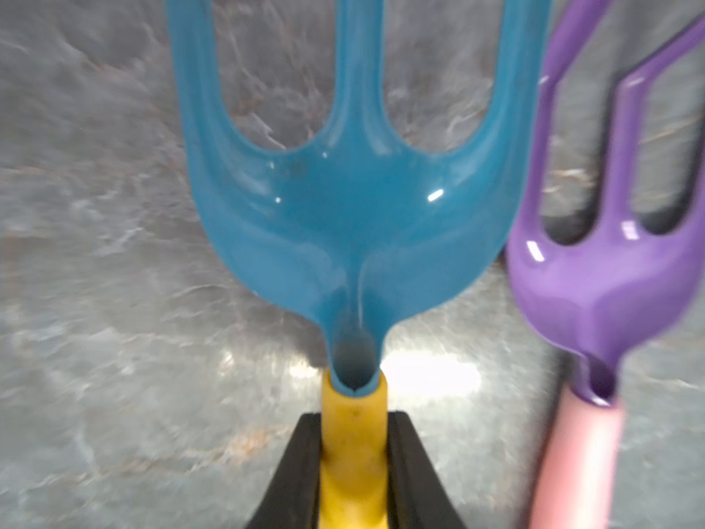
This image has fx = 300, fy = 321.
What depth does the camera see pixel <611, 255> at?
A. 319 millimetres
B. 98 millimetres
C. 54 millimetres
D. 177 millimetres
B.
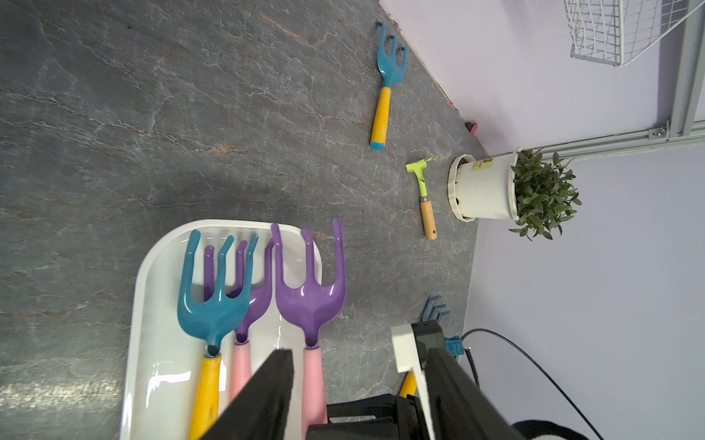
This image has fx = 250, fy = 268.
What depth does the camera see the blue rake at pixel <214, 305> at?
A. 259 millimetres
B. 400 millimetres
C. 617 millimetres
A.
